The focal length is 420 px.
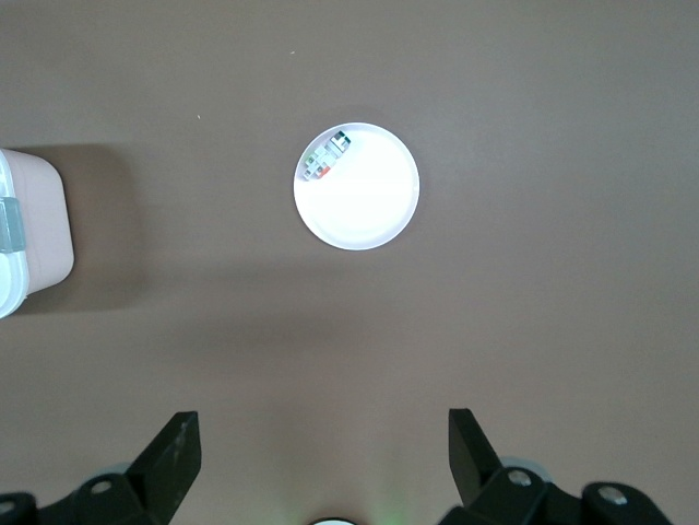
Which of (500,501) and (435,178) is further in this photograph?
(435,178)

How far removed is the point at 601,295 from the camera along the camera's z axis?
0.66 m

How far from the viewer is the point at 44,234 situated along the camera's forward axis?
1.883ft

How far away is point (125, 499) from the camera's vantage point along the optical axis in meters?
0.10

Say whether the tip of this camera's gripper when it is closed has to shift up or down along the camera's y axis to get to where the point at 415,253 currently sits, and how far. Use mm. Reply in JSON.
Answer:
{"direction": "up", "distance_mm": 77}

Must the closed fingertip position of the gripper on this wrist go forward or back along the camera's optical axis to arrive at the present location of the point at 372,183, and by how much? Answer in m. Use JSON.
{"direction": "forward", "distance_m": 0.471}

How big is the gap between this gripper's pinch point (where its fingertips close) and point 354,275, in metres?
0.50

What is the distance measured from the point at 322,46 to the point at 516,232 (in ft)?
1.30

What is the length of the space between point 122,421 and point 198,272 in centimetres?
29.0

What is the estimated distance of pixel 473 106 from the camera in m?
0.62

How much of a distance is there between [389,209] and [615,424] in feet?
1.69

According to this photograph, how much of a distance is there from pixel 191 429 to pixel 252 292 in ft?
1.75

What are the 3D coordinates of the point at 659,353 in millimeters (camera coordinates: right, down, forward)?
(491, 143, 669)

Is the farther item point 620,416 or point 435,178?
point 620,416

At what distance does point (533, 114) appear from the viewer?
0.62 metres

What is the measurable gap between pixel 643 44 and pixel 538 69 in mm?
151

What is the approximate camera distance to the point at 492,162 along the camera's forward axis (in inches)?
24.76

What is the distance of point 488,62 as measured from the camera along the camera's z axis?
0.61 meters

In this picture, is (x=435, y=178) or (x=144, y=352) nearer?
(x=435, y=178)

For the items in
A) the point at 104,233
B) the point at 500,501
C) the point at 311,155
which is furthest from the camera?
the point at 104,233

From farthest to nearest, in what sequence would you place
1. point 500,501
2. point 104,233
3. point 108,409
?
point 108,409
point 104,233
point 500,501

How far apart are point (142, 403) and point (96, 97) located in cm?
48.4

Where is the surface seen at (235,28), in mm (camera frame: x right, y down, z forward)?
(-169, -340, 607)

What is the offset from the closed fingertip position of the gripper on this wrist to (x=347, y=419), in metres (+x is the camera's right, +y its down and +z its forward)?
(0.004, 0.195, 0.530)

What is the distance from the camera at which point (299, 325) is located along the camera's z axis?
672mm

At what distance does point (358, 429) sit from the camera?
69.7 cm

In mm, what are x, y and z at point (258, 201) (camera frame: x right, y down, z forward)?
(-143, -95, 644)
